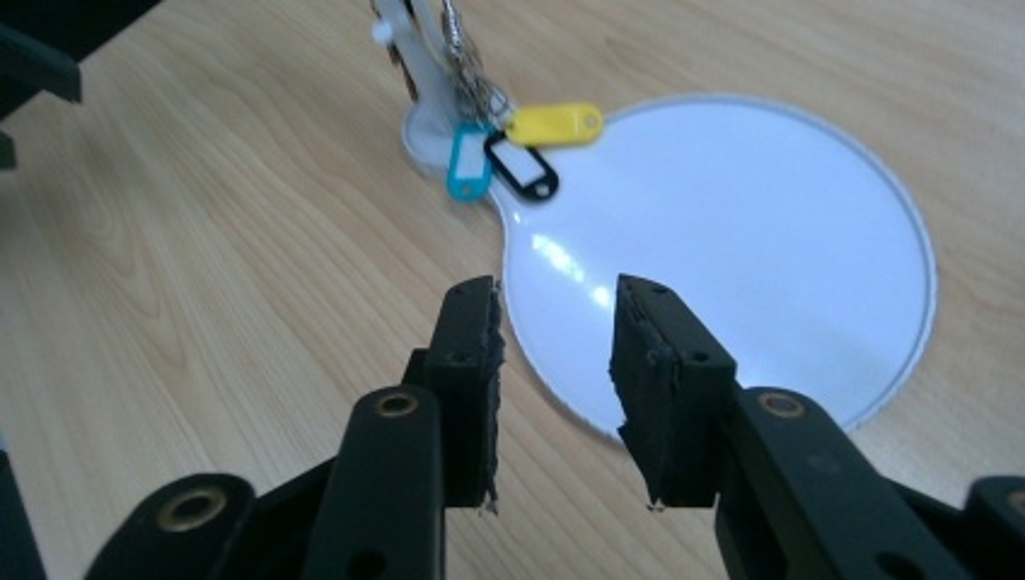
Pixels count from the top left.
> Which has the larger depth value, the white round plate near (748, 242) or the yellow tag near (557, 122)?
the yellow tag
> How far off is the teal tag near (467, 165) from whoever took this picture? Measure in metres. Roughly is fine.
~0.26 metres
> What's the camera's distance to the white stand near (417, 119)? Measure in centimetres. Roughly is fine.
~29 centimetres
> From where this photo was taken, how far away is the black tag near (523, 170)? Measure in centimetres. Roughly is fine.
~25 centimetres
